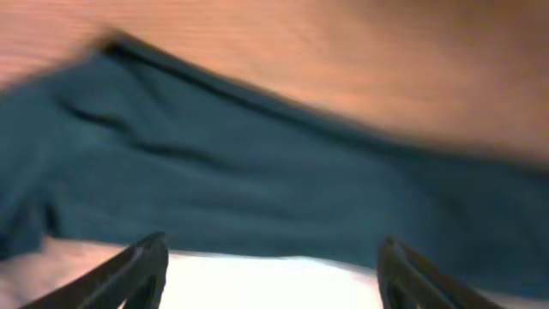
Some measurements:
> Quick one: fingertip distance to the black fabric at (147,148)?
Roughly 25.9 centimetres.
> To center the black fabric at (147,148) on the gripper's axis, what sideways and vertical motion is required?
Left by 14.0 centimetres / down by 5.3 centimetres.
